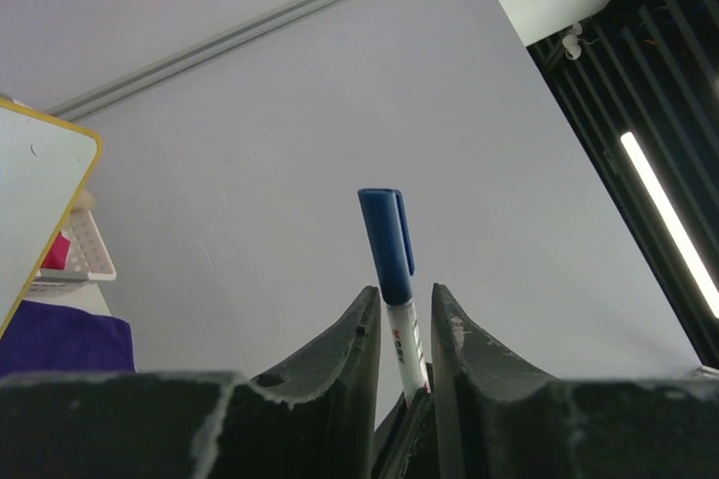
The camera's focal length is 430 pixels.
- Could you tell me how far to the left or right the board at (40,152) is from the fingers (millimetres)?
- Left: 323 millimeters
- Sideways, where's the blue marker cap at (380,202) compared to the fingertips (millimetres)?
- Left: 7 millimeters
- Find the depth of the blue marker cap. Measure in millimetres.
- 133 millimeters
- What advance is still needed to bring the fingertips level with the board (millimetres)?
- 222 millimeters
